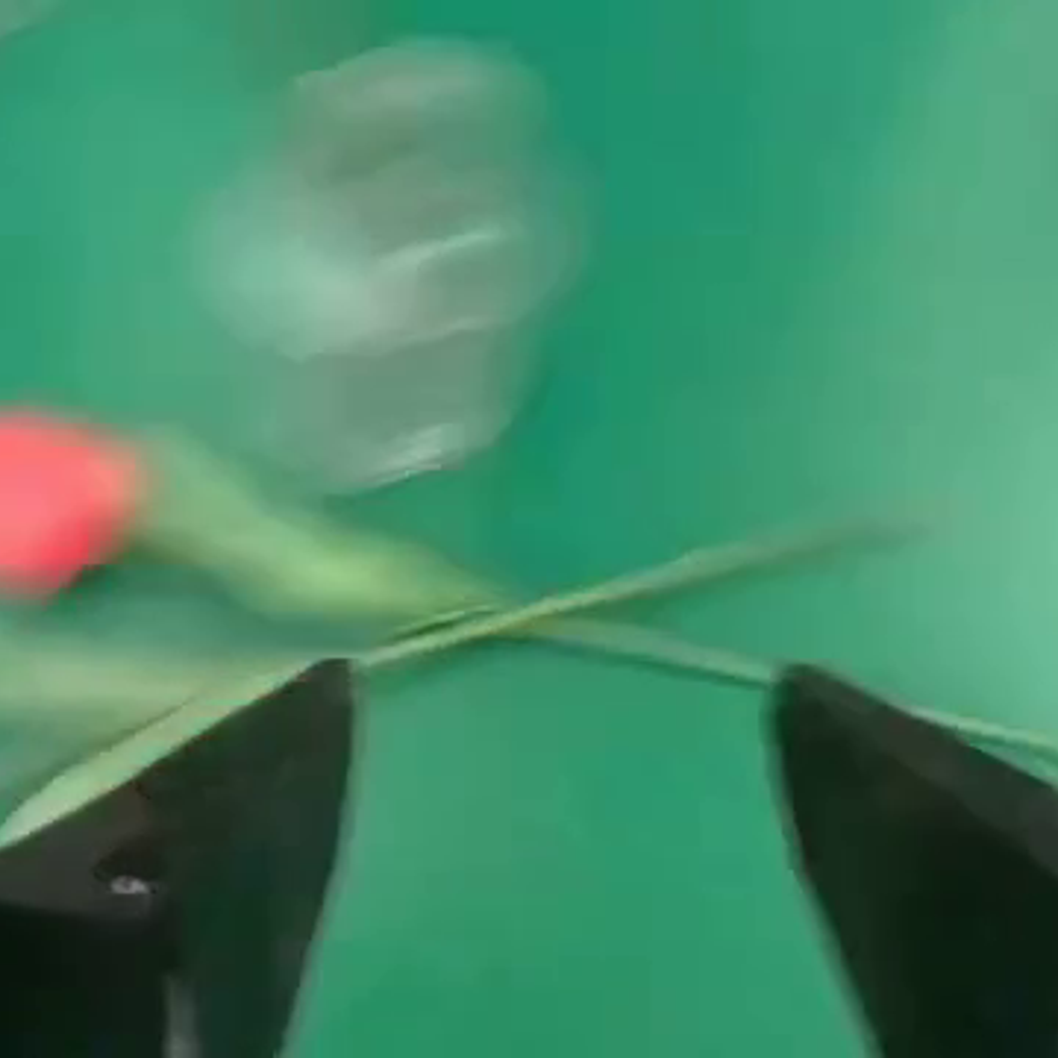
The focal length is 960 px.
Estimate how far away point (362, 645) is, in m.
0.250
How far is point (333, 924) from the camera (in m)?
0.224
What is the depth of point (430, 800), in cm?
23.9
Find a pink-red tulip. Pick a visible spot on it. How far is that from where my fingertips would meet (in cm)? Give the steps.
Where the fingertips would meet: pixel (561, 704), depth ≈ 11.0 cm
Pink-red tulip: pixel (7, 492), depth ≈ 22.8 cm
Forward = object depth − fingertip depth = 22.8 − 11.0 = 11.8 cm
Right of the fingertips ≈ -12.2 cm
Down from the fingertips ≈ -3.0 cm
Straight-line distance = √(forward² + right² + down²) = √(11.8² + (-12.2)² + (-3.0)²) = 17.2 cm
